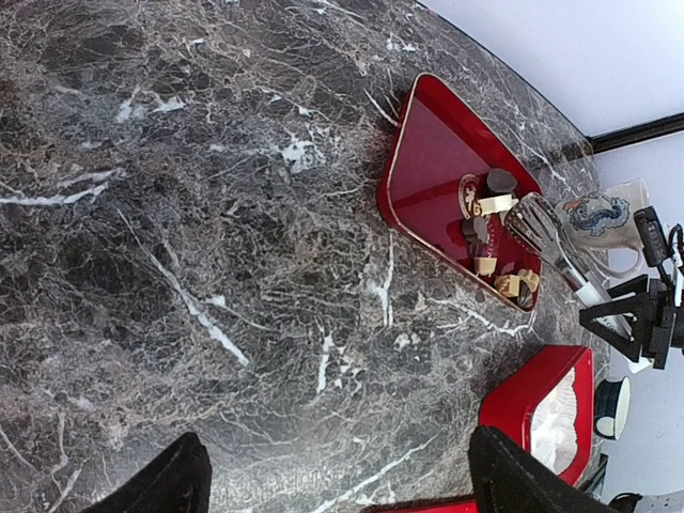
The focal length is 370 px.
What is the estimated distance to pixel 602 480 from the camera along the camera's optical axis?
0.577m

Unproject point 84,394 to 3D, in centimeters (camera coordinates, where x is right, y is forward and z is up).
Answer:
(-13.3, 15.6, -7.3)

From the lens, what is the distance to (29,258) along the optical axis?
14.8cm

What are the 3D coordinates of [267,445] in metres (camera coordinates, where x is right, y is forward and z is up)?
(-0.041, 0.208, -0.118)

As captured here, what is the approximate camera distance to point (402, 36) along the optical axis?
32.4cm

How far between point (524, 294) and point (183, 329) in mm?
319

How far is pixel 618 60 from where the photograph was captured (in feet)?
1.341

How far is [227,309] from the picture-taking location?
20.7cm

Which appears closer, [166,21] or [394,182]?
[166,21]

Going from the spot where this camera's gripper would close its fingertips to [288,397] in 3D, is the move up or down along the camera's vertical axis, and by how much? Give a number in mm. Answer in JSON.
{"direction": "down", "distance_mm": 34}

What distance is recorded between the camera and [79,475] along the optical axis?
0.476 ft

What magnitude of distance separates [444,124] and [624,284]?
260mm

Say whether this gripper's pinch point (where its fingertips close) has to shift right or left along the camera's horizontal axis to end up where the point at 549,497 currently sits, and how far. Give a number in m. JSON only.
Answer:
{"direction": "right", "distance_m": 0.040}

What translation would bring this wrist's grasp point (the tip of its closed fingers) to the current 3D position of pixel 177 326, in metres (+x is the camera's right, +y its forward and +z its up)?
(-0.089, 0.098, 0.016)

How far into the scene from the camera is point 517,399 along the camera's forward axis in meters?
0.300

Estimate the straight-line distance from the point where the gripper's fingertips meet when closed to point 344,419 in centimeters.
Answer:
16.0

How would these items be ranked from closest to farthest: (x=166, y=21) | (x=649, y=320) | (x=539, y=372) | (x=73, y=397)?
(x=73, y=397) < (x=166, y=21) < (x=649, y=320) < (x=539, y=372)

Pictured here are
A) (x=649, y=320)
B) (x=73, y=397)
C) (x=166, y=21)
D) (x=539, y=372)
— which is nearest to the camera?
(x=73, y=397)

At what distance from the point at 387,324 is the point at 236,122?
7.01 inches

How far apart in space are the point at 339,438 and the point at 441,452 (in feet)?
0.386

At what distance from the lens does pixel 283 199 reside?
23.5 cm

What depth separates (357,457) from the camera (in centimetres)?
24.2

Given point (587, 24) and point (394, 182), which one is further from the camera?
point (587, 24)

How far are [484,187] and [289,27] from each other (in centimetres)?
24.5

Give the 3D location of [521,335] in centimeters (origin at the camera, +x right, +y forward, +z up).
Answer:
(21.4, 37.5, -8.8)

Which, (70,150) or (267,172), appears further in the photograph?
(267,172)

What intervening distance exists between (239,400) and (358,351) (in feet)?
0.297
